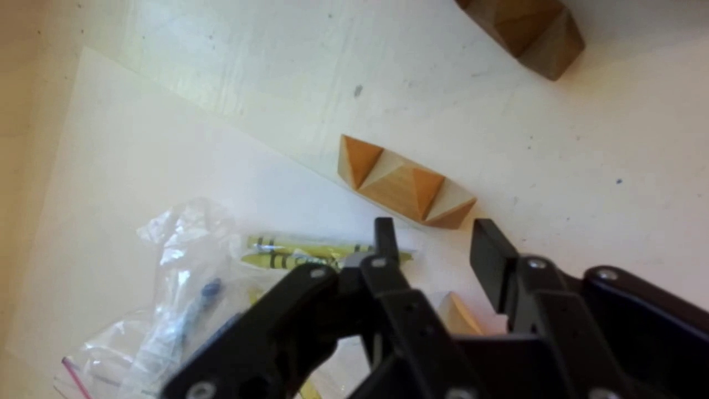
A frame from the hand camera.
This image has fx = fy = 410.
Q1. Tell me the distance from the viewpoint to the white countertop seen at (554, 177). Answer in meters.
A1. 0.177

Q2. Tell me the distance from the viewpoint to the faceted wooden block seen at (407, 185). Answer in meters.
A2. 0.174

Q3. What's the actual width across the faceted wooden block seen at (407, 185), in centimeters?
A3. 2.4

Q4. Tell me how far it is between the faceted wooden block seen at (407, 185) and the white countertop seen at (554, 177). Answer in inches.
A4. 2.6

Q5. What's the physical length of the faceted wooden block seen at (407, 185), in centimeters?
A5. 6.2

